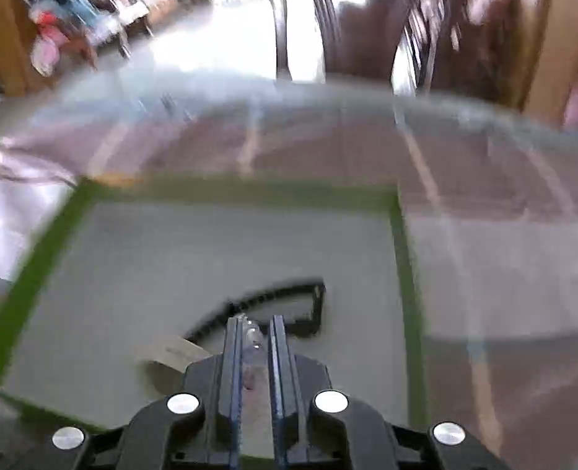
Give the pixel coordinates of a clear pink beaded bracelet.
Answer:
[253,339]

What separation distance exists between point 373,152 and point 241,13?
406.4cm

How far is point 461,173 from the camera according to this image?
425mm

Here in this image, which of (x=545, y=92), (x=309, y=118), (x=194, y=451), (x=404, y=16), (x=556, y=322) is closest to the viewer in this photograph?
(x=194, y=451)

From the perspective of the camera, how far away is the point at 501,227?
0.36m

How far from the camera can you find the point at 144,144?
0.46 m

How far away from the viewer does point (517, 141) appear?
0.49m

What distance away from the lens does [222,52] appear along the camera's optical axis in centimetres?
282.2

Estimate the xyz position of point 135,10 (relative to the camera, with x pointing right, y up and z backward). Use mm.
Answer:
(-1376, 2084, -2875)

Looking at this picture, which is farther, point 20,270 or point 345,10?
point 345,10

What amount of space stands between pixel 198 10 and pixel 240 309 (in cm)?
466.3

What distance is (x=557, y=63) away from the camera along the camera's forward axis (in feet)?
4.99

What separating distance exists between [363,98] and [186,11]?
4286mm

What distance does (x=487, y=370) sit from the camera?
0.26m

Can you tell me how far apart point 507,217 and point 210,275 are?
319 mm

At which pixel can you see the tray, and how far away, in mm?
(39, 263), 253 mm

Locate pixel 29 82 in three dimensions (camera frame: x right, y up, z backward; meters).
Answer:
(-2.137, 1.282, -2.459)

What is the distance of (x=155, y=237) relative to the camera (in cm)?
33.6
